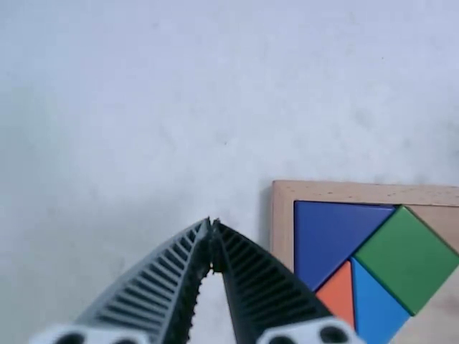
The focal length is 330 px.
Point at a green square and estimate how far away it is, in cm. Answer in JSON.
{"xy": [405, 259], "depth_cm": 13.3}
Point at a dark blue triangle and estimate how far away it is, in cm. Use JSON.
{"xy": [326, 237], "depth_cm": 13.7}
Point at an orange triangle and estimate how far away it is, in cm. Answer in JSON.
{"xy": [337, 294], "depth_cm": 13.1}
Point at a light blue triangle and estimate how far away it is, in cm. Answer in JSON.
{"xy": [376, 304], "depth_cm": 12.9}
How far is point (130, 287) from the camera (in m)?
0.089
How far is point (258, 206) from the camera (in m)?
0.150
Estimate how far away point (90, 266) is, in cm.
14.3
